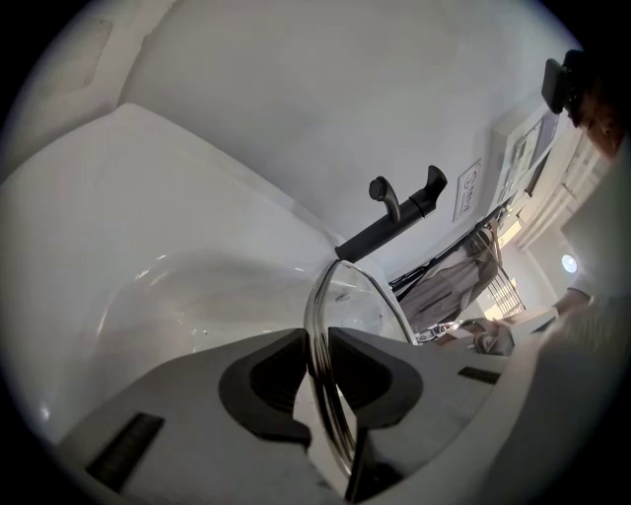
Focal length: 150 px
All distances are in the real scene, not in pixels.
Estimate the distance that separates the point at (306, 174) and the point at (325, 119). Just about 7.9 cm.
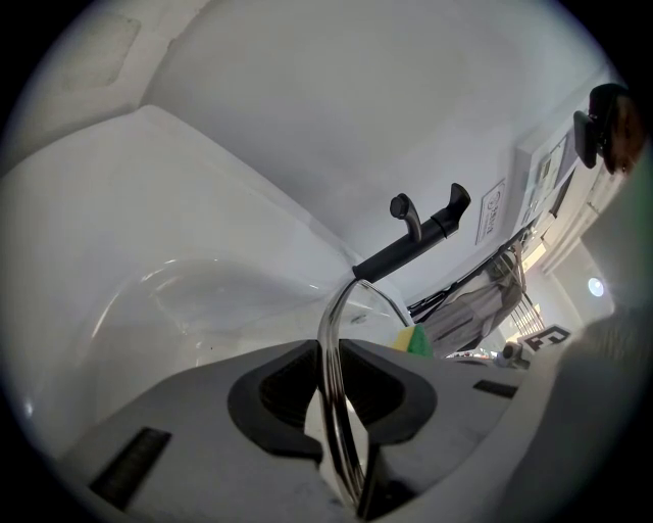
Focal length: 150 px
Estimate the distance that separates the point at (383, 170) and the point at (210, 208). Just about 23.3 cm.
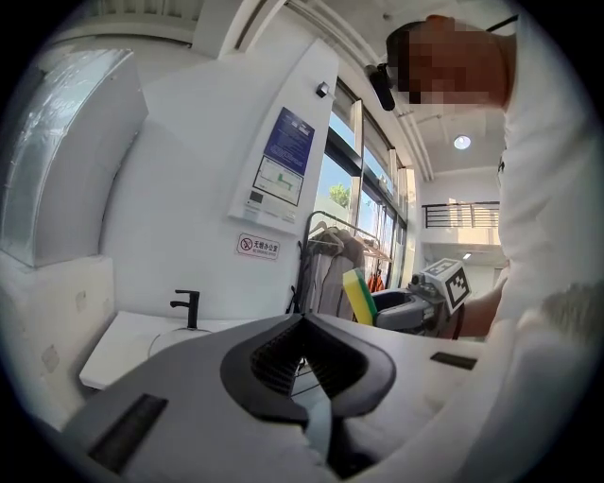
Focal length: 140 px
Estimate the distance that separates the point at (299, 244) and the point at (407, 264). Just about 321.2 cm.
